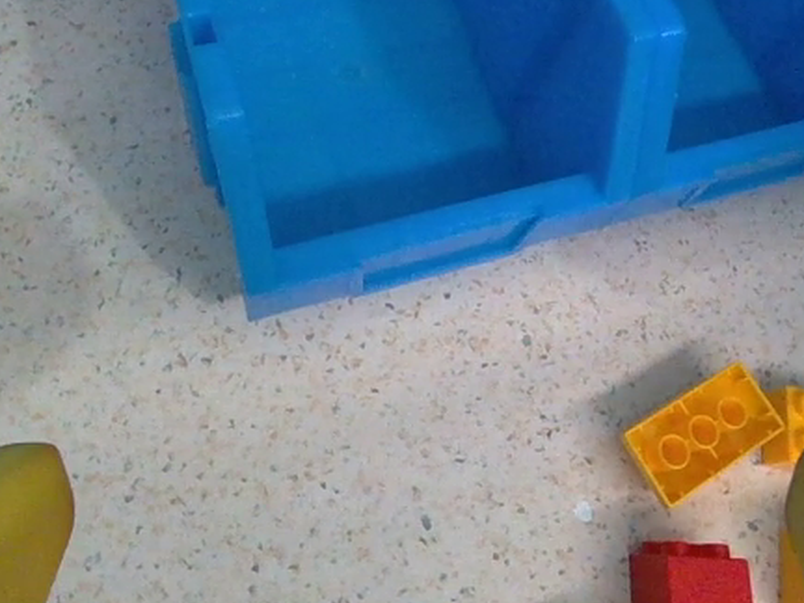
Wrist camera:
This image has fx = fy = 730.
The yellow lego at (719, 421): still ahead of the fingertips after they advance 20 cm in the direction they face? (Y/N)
N
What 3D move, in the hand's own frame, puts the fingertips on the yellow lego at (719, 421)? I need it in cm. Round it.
Right by 12 cm / down by 13 cm / forward by 16 cm
